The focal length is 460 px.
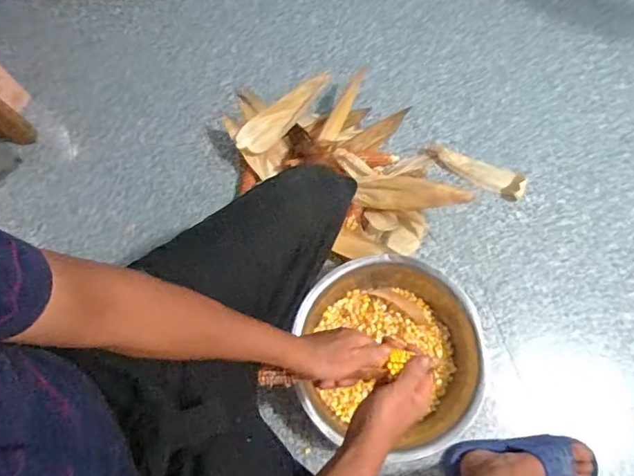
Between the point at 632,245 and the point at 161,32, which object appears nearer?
the point at 632,245

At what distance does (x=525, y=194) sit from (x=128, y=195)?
0.853 meters

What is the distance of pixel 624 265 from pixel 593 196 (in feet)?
0.501

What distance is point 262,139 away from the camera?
0.982 m

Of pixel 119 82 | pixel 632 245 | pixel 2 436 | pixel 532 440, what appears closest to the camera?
pixel 2 436

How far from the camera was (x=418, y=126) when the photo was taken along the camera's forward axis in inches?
41.04

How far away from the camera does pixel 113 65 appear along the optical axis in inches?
42.65

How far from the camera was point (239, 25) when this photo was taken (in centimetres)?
113.4

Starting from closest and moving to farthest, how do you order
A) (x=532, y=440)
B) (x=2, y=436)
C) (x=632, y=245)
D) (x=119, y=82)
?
(x=2, y=436)
(x=532, y=440)
(x=632, y=245)
(x=119, y=82)

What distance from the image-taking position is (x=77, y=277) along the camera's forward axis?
0.382m

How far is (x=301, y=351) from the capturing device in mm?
529

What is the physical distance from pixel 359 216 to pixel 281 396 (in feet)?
1.250

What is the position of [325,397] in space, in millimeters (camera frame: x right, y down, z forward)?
(15, 283, 825)

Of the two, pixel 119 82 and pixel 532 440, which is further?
pixel 119 82

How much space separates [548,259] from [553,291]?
0.066 m

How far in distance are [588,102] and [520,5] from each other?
0.297 meters

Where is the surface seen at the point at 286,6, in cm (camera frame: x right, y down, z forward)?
(-7.8, -59.2, 115.6)

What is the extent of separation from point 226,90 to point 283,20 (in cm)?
24.8

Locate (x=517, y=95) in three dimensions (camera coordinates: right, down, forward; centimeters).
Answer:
(46.8, -33.4, 106.4)

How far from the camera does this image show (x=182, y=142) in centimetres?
103.1

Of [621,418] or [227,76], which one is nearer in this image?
[621,418]

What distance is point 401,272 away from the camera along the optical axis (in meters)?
0.895

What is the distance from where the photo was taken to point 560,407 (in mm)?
863
